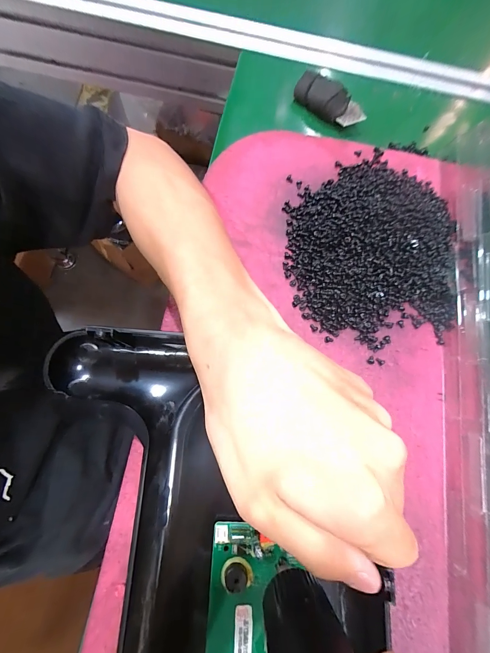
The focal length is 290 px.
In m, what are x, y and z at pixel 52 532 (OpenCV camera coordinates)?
(-0.215, 0.231, 0.324)

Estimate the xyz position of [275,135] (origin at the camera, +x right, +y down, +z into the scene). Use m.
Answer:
(0.028, -0.175, 0.265)

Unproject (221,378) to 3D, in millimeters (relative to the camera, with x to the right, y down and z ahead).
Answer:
(-11, 24, 132)

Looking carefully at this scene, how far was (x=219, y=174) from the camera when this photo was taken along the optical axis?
0.257m

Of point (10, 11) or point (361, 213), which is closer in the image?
point (361, 213)

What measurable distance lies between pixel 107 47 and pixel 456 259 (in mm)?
439

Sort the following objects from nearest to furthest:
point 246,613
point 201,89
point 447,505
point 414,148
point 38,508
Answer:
point 246,613 < point 447,505 < point 414,148 < point 38,508 < point 201,89

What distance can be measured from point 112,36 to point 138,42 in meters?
0.030

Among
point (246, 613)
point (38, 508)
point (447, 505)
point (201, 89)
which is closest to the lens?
point (246, 613)

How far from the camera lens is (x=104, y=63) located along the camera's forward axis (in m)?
0.353

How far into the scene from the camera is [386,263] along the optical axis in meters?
0.229

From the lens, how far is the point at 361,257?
22.7 cm

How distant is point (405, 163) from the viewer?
267mm

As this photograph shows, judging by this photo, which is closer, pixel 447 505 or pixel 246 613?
pixel 246 613

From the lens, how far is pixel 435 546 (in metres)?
0.198

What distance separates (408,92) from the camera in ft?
0.963

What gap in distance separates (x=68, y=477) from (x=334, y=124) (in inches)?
18.15

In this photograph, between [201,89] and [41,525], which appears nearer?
[41,525]

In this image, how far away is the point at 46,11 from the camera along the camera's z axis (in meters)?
0.312

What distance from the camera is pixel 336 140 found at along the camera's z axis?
0.872ft

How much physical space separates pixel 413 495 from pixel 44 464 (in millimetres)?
355

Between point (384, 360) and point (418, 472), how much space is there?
8.3 cm

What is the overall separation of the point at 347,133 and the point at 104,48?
0.988ft
